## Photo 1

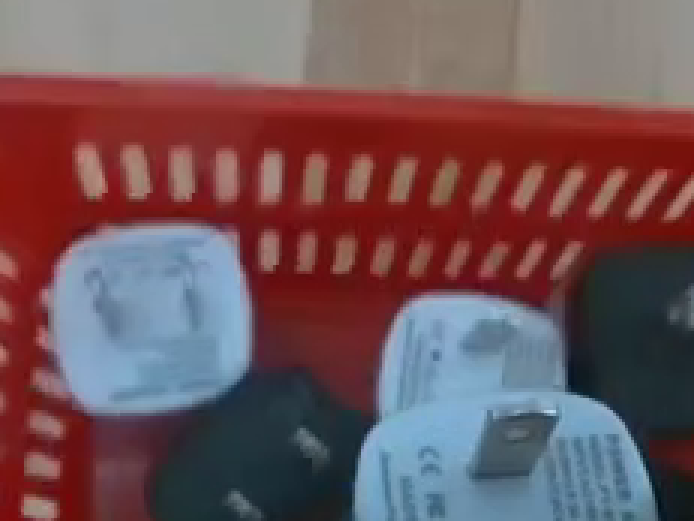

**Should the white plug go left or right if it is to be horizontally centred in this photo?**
right

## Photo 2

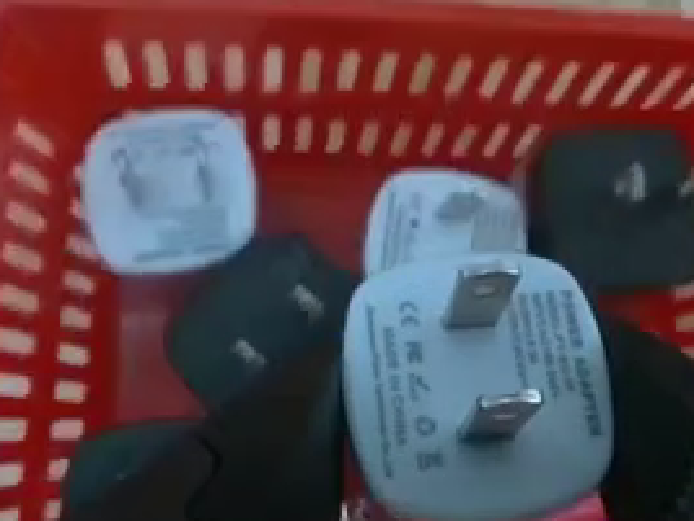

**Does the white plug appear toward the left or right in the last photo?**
left

